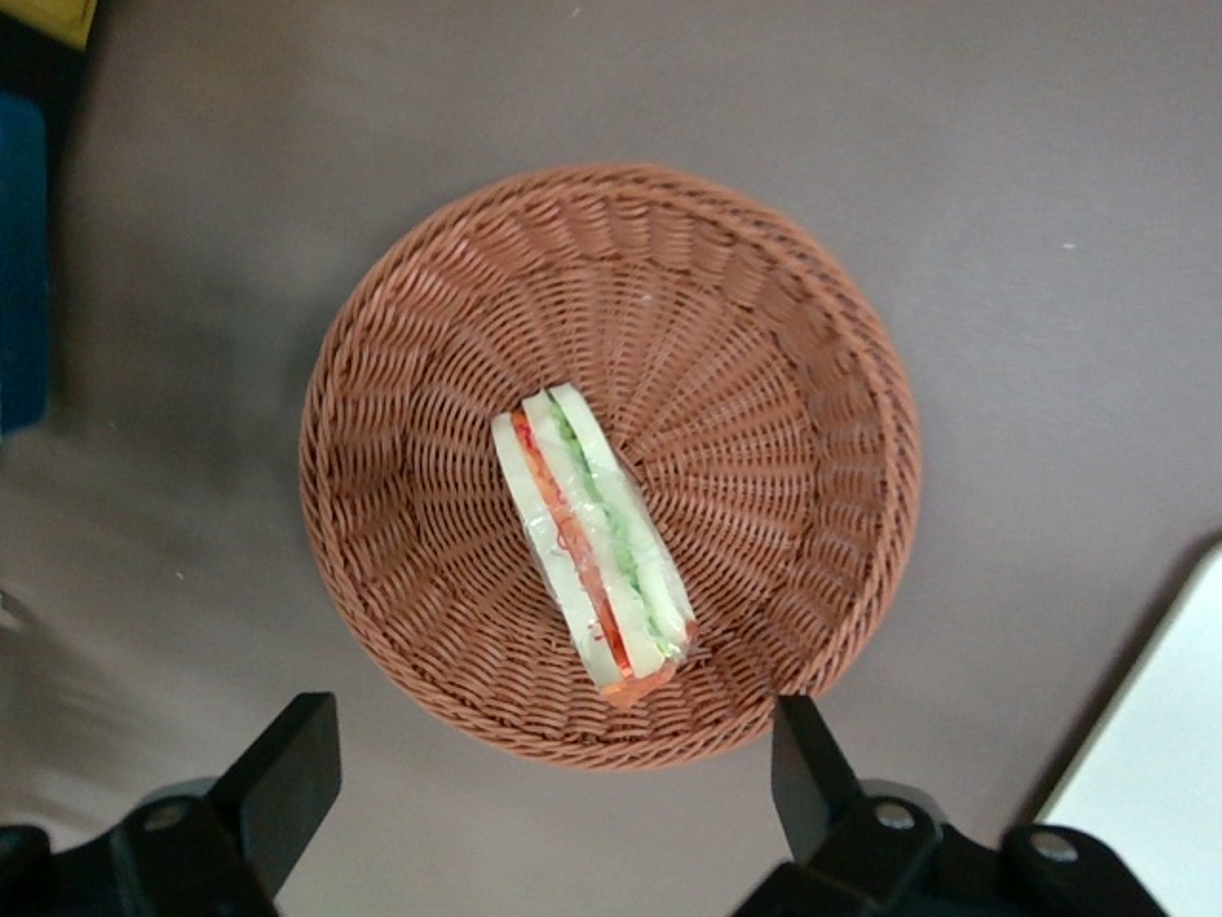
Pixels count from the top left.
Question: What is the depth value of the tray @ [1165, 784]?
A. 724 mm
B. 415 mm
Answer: B

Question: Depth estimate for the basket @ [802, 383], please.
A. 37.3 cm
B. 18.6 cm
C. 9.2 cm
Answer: A

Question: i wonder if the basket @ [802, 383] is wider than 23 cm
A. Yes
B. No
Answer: A

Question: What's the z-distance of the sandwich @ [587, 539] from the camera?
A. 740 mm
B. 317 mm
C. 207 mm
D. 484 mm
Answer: B

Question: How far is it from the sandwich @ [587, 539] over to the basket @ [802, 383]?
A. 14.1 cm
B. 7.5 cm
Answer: A

